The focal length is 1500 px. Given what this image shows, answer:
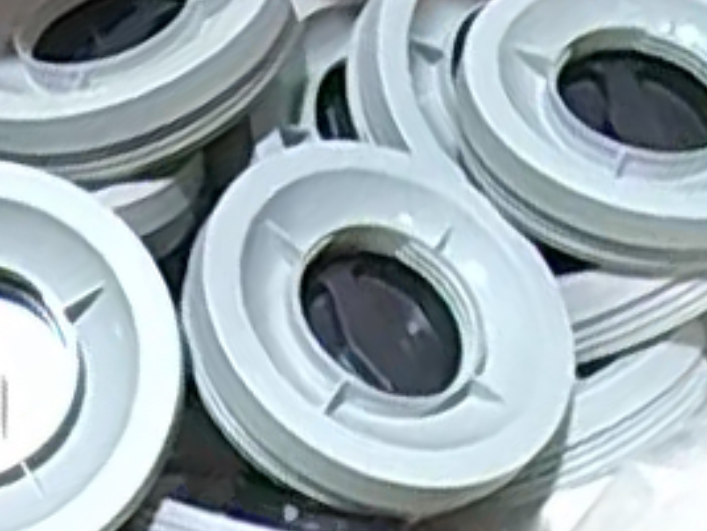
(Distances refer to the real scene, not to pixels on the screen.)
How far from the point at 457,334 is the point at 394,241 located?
4.0 cm

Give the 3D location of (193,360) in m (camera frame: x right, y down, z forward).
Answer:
(-0.051, 0.031, 0.482)

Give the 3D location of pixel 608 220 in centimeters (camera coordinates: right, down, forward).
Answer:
(8.9, -1.6, 53.6)

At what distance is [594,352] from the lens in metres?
0.551

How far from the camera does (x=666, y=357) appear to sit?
560 millimetres

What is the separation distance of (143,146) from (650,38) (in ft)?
0.642

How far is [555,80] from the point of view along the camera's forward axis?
56.6 cm

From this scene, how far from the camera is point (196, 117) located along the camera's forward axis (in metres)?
0.519

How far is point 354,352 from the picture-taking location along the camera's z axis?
0.533 metres

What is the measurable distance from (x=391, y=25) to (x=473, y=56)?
0.127 feet

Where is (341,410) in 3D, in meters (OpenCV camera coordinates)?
(-0.004, 0.047, 0.484)

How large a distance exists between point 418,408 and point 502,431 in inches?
1.13

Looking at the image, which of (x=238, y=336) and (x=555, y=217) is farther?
(x=555, y=217)

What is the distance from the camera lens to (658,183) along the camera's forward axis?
0.537m

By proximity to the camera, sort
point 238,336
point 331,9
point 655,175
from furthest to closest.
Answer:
point 331,9, point 655,175, point 238,336

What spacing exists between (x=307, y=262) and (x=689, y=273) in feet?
0.456

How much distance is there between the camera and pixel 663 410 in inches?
22.05

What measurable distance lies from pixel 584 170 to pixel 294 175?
0.104m

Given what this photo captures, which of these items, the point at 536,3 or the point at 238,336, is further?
the point at 536,3

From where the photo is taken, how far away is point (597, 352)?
1.810 feet

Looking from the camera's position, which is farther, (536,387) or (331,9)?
(331,9)

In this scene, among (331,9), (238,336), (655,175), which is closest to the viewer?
(238,336)

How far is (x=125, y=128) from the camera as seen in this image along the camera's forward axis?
0.513 meters
